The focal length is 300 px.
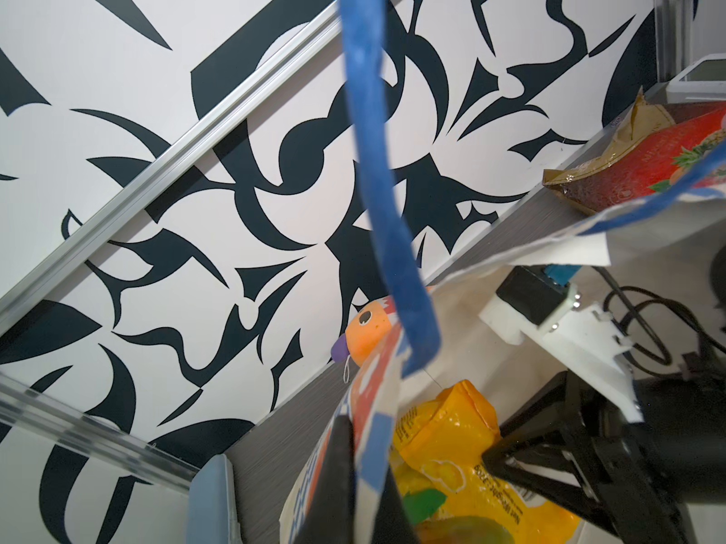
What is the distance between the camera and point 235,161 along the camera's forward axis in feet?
1.336

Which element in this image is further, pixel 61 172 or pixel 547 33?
pixel 547 33

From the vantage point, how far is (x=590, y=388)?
0.184 m

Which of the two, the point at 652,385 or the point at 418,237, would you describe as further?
the point at 418,237

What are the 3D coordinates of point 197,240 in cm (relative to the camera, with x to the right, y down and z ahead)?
(-24.0, -4.3, 42.7)

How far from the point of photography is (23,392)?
0.407 meters

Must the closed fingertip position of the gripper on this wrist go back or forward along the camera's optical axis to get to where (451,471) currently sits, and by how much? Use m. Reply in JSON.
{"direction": "forward", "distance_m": 0.138}

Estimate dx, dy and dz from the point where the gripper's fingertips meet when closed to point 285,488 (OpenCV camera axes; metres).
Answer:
(-0.113, 0.256, 0.362)

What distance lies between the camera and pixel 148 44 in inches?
12.86

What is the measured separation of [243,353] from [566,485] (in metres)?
0.469

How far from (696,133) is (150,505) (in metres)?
0.908

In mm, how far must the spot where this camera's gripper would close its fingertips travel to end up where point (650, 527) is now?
167

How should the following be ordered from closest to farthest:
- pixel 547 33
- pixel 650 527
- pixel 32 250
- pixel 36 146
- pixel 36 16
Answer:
pixel 650 527, pixel 36 16, pixel 36 146, pixel 32 250, pixel 547 33

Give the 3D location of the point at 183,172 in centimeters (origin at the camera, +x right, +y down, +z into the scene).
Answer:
(-22.8, -11.8, 37.2)

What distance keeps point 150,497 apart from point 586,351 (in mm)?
651

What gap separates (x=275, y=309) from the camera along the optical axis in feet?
1.701

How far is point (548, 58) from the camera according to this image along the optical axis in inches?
20.37

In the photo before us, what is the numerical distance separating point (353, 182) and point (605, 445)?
41.2 cm

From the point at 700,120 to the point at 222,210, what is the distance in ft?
2.006

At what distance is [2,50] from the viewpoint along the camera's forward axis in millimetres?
287

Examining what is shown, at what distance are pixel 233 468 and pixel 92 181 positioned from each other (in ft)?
1.570

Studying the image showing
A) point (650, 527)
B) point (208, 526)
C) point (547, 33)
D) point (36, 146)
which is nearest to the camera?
point (650, 527)

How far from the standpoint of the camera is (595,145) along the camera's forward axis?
0.585 metres

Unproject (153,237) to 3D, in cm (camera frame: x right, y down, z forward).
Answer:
(-28.9, -4.5, 40.4)

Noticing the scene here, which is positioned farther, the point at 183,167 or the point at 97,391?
the point at 97,391

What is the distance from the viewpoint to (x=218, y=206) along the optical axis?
42.1 cm

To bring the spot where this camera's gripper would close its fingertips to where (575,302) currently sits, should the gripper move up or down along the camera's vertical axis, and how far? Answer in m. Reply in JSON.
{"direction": "up", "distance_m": 0.032}
